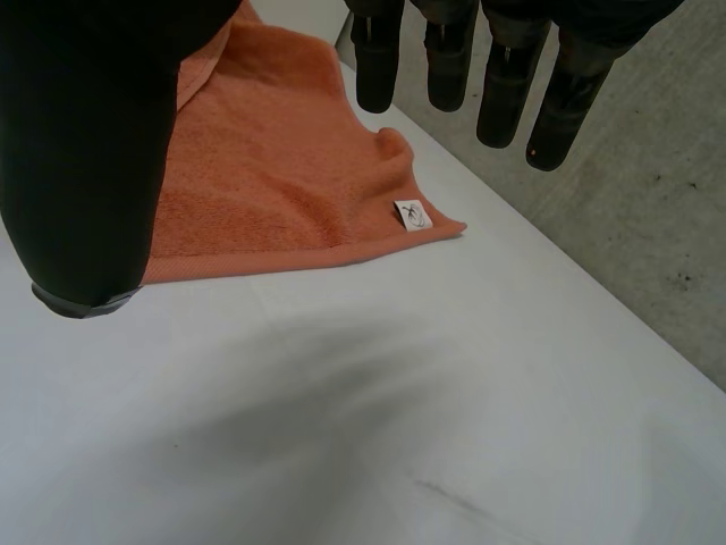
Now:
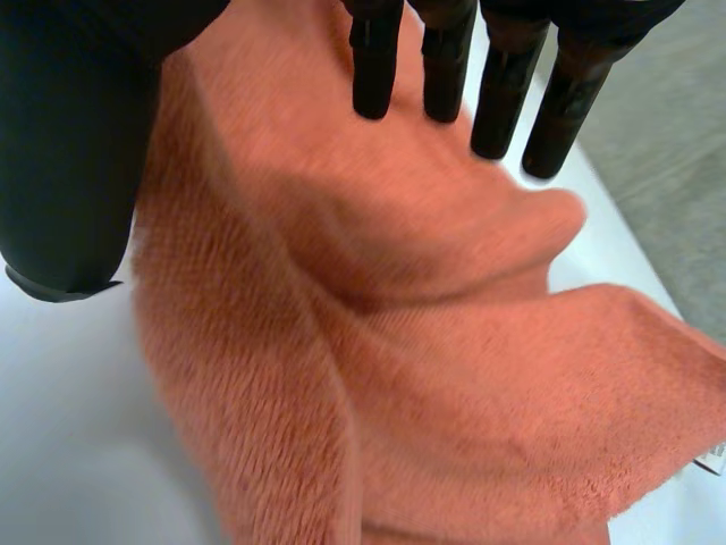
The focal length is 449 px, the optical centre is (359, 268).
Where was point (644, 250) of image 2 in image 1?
[567, 252]
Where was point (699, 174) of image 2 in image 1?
[584, 179]
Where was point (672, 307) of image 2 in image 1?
[605, 293]
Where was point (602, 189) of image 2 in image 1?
[515, 212]
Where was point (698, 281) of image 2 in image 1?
[617, 264]
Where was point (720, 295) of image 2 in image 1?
[639, 271]
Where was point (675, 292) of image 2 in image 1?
[604, 279]
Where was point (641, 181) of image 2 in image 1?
[543, 197]
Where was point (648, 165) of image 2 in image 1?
[544, 183]
